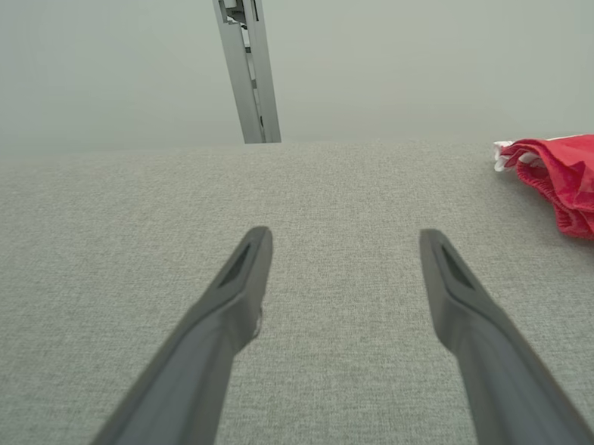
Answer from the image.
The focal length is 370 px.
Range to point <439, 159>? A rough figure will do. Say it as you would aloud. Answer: Thirty-seven centimetres
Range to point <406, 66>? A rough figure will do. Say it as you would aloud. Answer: Sixty-six centimetres
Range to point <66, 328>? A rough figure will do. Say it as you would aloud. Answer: Twenty-four centimetres
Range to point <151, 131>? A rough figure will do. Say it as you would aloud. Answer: Seventy-eight centimetres
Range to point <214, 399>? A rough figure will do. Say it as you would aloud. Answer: Seven centimetres
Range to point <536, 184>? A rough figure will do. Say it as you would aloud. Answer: Twenty-seven centimetres
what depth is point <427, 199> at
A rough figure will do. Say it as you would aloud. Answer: Thirty-one centimetres
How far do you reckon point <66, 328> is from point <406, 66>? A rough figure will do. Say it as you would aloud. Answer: Sixty-four centimetres
